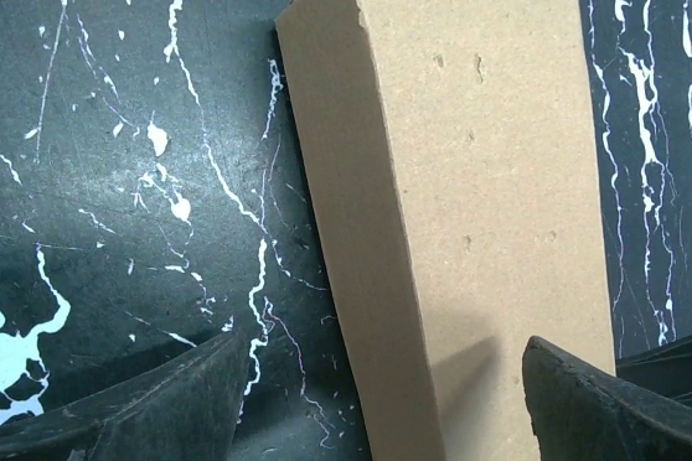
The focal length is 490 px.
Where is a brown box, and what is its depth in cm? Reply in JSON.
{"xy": [442, 108], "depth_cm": 13.9}
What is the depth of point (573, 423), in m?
0.11
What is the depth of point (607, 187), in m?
0.27
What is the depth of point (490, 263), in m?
0.15
